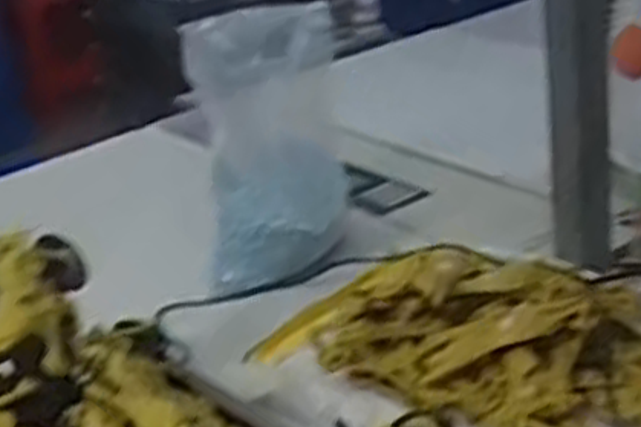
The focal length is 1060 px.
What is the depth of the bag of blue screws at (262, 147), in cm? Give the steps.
Edge pixels: (250, 7), (284, 279)
Real size: about 20.1 cm
Apparent size = sqrt((284 - 250)^2 + (279 - 7)^2) = 274 px
Distance from the camera = focal length * real size / apparent size = 1060 * 20.1 / 274 = 77.8 cm
